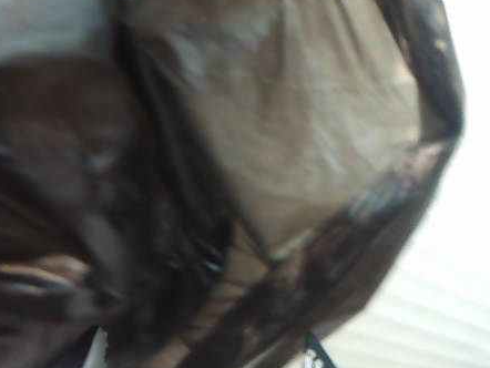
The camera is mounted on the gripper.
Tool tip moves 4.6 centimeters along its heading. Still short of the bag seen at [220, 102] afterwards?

No

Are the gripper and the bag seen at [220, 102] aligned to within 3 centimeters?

No

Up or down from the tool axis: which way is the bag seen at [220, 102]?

Up

